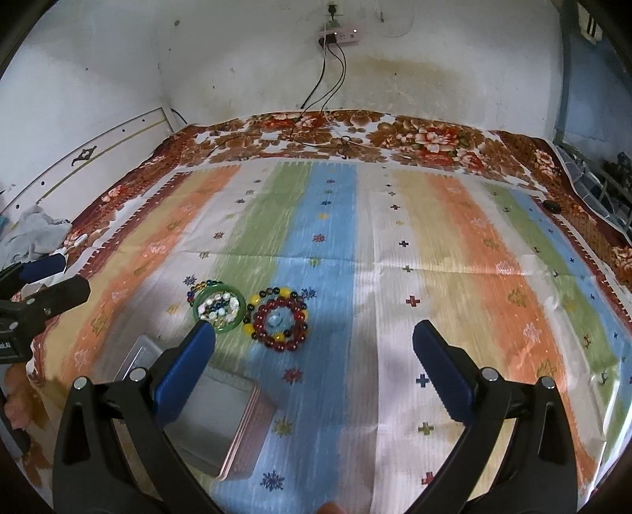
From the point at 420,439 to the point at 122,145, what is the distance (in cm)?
135.3

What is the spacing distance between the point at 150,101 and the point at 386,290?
1.433m

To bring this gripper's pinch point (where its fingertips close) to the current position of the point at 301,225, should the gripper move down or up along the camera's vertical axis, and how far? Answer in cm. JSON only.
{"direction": "up", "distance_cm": 9.2}

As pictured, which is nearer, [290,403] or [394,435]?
[394,435]

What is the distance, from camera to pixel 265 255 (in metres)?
0.383

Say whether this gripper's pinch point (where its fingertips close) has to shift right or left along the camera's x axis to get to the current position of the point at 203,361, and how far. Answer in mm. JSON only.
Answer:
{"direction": "left", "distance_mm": 51}

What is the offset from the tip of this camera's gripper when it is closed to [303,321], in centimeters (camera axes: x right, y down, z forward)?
(-1.6, 4.0, 15.0)

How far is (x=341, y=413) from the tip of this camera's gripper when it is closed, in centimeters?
13.3

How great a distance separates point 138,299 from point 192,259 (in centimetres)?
11.9

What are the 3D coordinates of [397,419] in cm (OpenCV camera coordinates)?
(7.9, 15.7, 18.6)

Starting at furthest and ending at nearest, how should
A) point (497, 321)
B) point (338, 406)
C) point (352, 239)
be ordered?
point (352, 239)
point (497, 321)
point (338, 406)

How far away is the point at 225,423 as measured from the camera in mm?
136

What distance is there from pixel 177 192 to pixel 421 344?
70.1cm

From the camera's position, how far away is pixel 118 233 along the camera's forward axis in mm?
467

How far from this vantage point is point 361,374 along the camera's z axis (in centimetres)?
22.8

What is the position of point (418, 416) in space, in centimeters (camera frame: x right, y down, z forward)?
(10.2, 15.8, 18.6)

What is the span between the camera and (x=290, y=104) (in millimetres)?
974

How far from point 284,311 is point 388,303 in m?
0.135

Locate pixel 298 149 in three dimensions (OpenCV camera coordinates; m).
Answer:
(-0.060, -0.366, 0.778)

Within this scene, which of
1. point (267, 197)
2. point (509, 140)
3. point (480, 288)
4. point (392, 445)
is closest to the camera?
point (392, 445)

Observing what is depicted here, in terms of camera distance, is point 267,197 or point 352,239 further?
point 267,197

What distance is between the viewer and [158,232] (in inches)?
17.77

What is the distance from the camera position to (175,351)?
78mm

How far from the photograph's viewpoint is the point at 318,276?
1.125ft

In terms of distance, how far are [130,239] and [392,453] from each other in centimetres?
61.8

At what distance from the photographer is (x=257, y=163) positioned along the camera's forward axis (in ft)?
2.277
